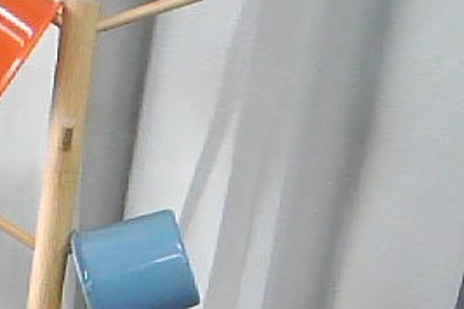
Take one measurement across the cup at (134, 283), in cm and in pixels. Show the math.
Physical size ≈ 6.7 cm
Opposite edges: (86, 298), (189, 268)
Size in the image = √((189 - 86)² + (298 - 268)²) = 107 px
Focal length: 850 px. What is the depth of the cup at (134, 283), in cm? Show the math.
Distance = focal length × physical size / size in the image = 850 × 6.7 / 107 = 53.2 cm
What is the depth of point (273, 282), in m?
0.698
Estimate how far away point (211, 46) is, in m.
0.616
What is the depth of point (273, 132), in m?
0.649
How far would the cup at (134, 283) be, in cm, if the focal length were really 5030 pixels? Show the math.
Distance = focal length × physical size / size in the image = 5030 × 6.7 / 107 = 315.0 cm
